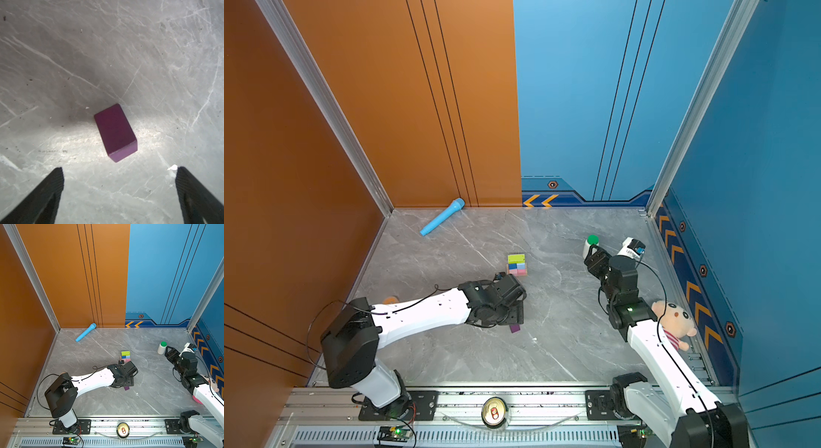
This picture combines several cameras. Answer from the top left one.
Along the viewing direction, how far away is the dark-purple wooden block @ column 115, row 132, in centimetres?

13.5cm

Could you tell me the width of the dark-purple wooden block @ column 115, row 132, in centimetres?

2.9cm

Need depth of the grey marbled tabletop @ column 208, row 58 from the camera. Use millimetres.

166mm

